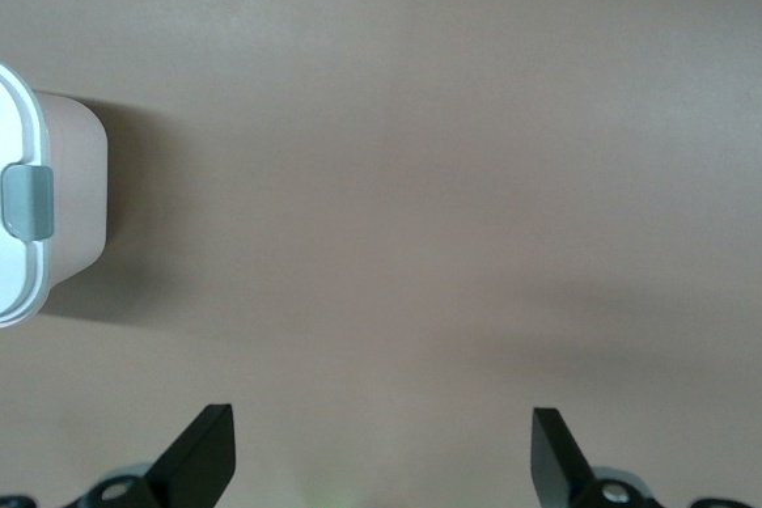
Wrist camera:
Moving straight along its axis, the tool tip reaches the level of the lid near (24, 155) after 28.1 cm.
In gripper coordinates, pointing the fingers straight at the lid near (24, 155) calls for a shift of 32.7 cm left and 9.8 cm up.
